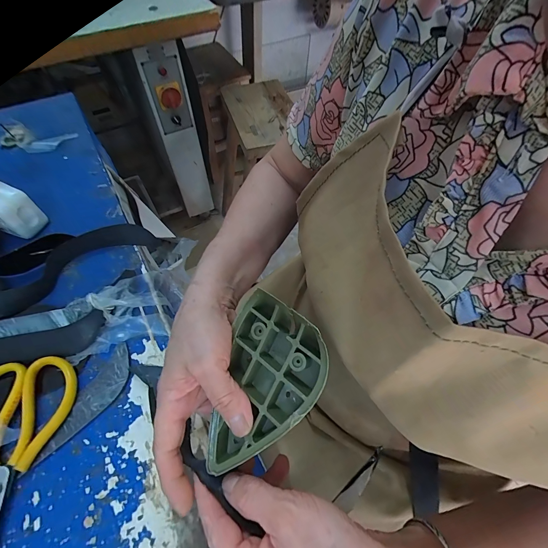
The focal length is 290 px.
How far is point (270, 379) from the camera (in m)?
0.21
